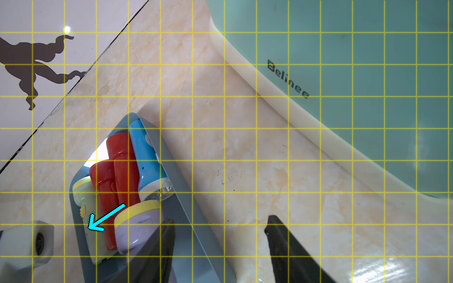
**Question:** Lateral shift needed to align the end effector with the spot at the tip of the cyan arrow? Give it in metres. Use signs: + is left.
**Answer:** 0.199

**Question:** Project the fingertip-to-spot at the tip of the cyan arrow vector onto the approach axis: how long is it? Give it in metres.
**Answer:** 0.093

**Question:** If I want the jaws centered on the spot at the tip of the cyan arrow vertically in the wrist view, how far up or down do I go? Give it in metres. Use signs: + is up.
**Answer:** -0.136

